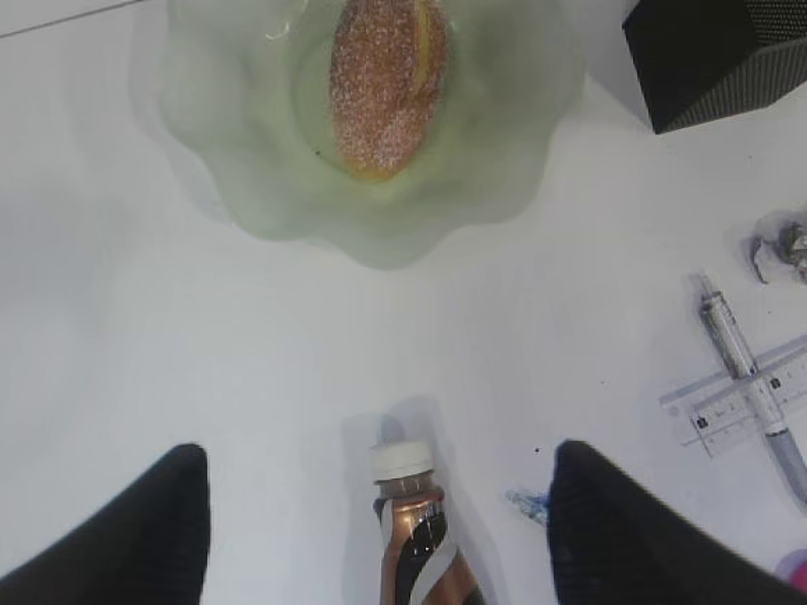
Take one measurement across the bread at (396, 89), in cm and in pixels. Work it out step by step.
Actual size ~ 5.7 cm
Endpoints: (330, 89), (440, 89)
Apparent size = 440 - 330 = 110 px
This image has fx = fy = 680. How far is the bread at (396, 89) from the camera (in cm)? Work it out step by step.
Depth = focal length * actual size / apparent size = 680 * 5.7 / 110 = 35.2 cm
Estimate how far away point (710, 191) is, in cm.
40.6
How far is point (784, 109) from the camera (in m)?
0.41
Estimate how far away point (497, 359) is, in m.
0.40
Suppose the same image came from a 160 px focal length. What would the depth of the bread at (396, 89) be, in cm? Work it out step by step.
Depth = focal length * actual size / apparent size = 160 * 5.7 / 110 = 8.3 cm
